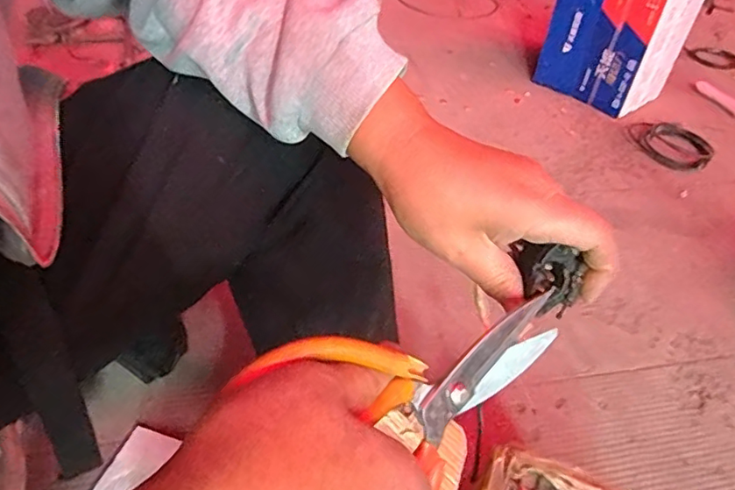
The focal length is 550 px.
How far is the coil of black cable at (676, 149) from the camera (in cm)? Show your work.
Endpoints: (631, 125), (707, 164)
Actual size: about 18.1 cm
Size in pixels = sqrt((707 - 631)^2 + (164 - 125)^2) = 85 px
Depth = focal length * actual size / size in pixels = 550 * 18.1 / 85 = 117.1 cm
